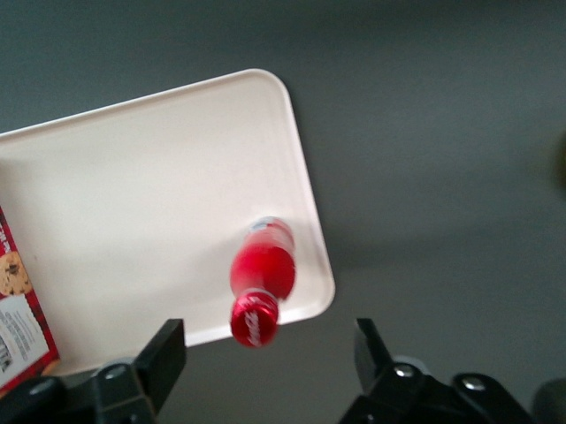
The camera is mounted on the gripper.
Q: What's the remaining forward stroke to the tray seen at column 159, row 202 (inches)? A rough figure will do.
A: 8 inches
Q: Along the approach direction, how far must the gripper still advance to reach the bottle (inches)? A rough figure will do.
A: 3 inches
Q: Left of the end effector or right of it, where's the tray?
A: left
